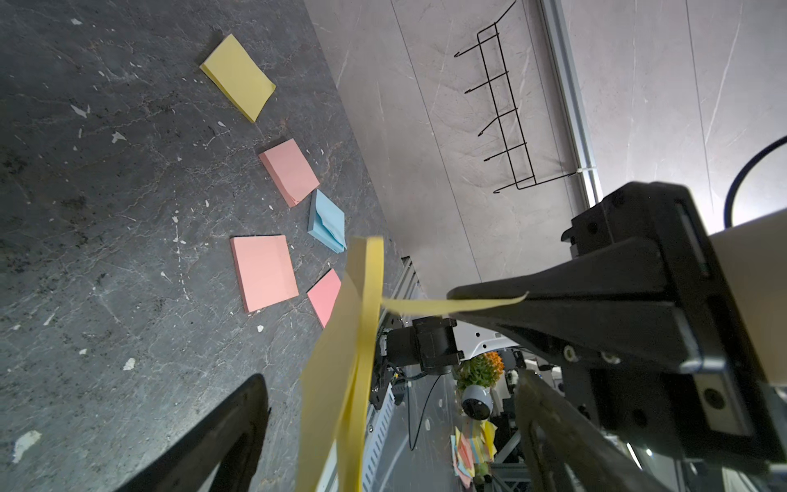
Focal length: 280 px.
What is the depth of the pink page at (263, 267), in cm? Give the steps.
Actual size ≈ 7.5 cm
Opposite edges: (256, 236), (272, 304)
Size in pixels = √((272 - 256)² + (304 - 236)²) = 70 px
Depth = focal length × actual size / size in pixels = 280 × 7.5 / 70 = 30.0 cm
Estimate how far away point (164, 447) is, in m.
0.196
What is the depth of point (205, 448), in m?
0.071
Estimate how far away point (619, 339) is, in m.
0.094
